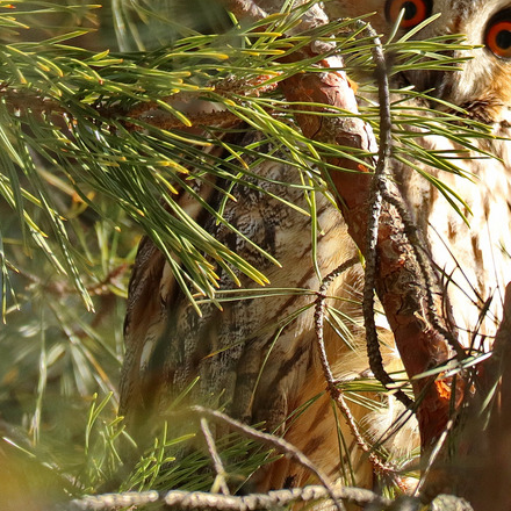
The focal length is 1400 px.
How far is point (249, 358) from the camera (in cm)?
69.0
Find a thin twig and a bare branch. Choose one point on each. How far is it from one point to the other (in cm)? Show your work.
Thin twig: pixel (375, 220), depth ≈ 50.9 cm
Bare branch: pixel (225, 499), depth ≈ 46.7 cm
Offset across the image ≈ 10.3 cm
Depth offset = 50.9 - 46.7 = 4.2 cm
Straight-line distance = sqrt(offset across the image^2 + depth offset^2) = sqrt(10.3^2 + 4.2^2) = 11.1 cm
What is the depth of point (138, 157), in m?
0.515
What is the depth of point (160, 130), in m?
0.522
